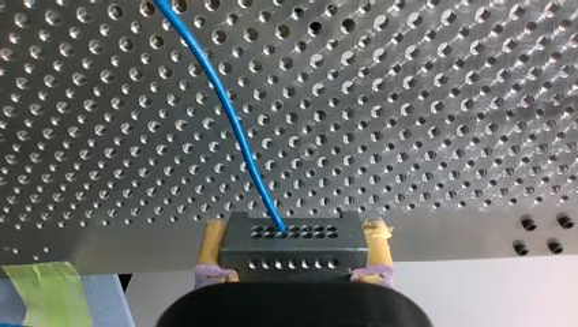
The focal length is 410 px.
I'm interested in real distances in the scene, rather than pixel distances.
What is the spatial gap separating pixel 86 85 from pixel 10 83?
2.04 inches

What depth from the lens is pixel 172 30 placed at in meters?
0.254

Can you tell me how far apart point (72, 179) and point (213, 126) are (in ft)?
0.420

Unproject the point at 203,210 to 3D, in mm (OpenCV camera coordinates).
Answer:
(-73, 30, 345)

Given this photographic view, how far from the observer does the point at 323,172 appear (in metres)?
0.317

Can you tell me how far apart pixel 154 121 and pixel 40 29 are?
8.7cm

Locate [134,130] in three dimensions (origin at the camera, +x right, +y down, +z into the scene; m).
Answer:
(-0.113, -0.033, 0.298)

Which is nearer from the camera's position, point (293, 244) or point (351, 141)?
point (293, 244)

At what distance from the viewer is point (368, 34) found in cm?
25.2

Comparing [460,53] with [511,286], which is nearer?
[460,53]

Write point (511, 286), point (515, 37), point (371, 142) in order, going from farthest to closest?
point (511, 286), point (371, 142), point (515, 37)

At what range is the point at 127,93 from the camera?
28.1 centimetres

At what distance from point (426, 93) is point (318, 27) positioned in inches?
3.35

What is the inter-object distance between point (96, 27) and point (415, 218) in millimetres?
272

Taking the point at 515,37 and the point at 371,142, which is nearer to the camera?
the point at 515,37

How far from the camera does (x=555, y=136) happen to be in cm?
29.2

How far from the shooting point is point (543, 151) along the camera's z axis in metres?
0.300

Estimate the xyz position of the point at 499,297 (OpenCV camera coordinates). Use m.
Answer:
(0.434, 0.255, 0.856)

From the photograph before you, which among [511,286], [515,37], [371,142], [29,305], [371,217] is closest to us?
[515,37]

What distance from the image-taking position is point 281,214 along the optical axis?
34.5cm

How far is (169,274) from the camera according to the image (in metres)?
0.973

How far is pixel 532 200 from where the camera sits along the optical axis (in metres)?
0.327

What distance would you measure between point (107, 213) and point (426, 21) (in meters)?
0.286
